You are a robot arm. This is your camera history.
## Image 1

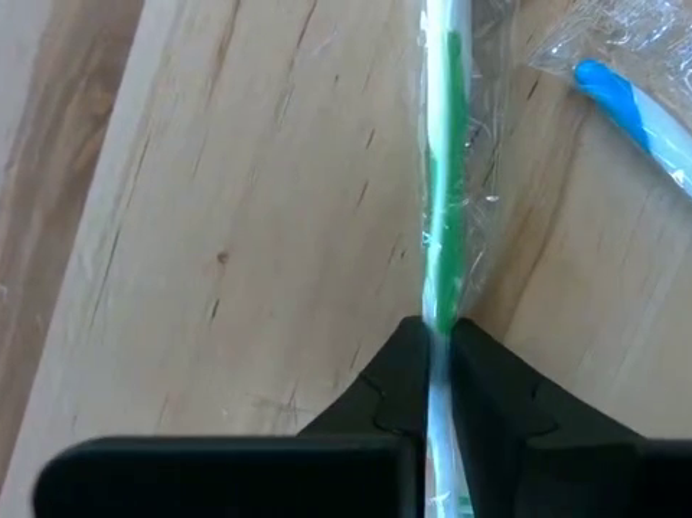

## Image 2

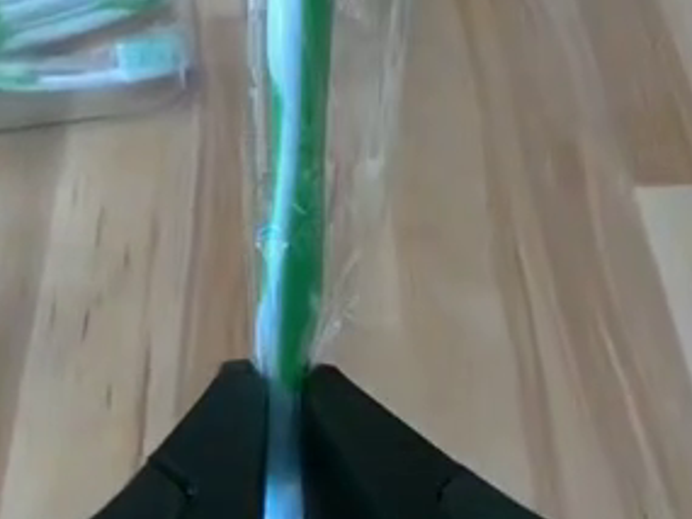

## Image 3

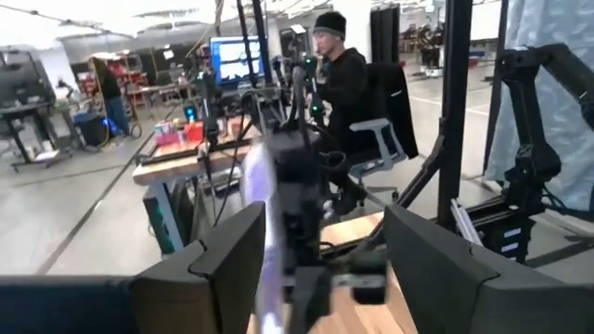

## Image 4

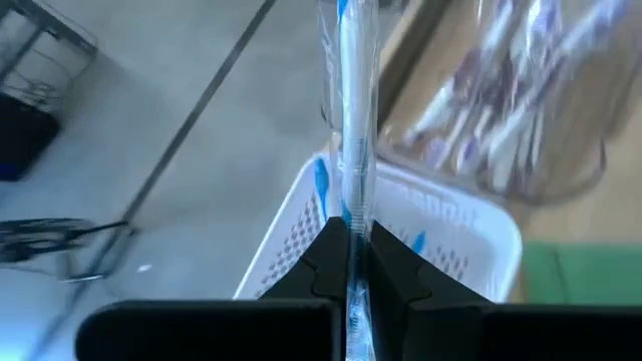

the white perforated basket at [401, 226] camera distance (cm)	25
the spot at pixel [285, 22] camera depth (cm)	170
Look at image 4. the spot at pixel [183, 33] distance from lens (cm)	198
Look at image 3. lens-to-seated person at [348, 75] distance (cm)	190
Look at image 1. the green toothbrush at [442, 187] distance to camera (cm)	10
